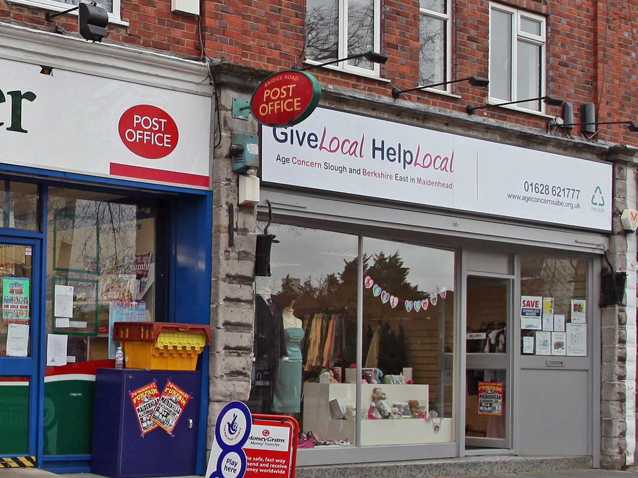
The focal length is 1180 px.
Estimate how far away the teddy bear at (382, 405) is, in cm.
1411.7
